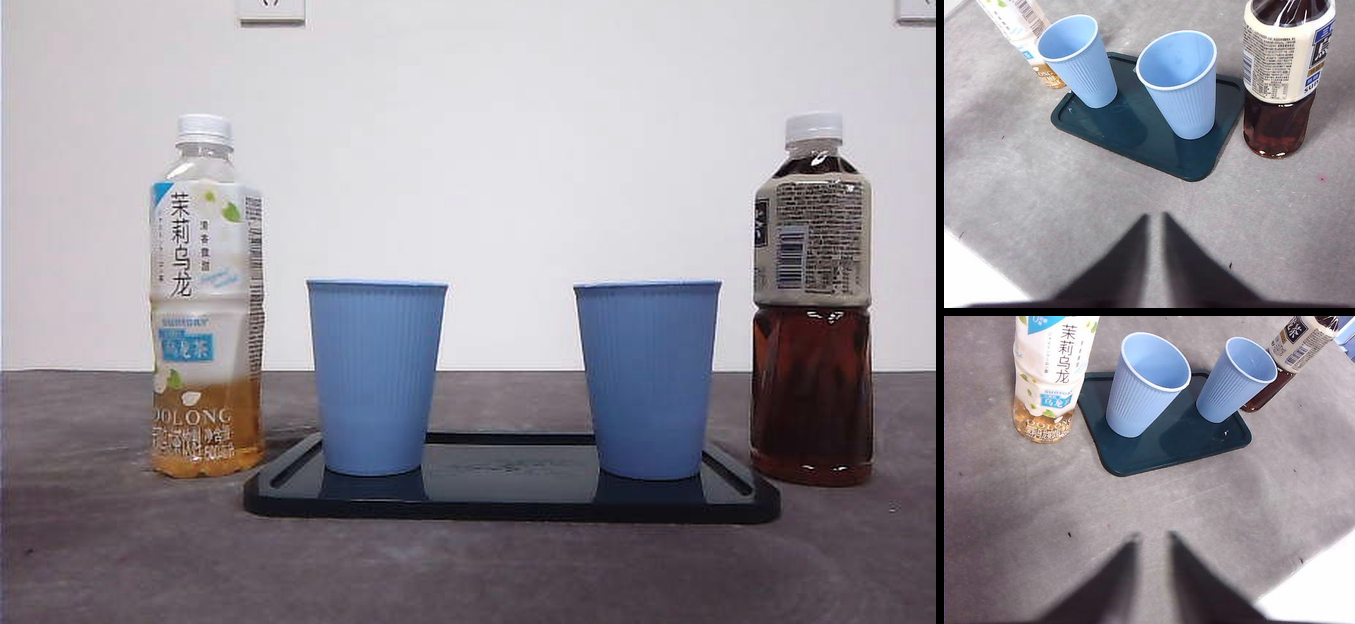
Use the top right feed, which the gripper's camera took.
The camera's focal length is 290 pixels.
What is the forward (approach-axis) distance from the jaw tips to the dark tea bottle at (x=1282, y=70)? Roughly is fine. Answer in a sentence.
To be level with the dark tea bottle at (x=1282, y=70), the gripper must still advance 0.11 meters.
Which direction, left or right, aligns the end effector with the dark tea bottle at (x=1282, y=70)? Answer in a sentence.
From the hand's current position, the dark tea bottle at (x=1282, y=70) is to the right.
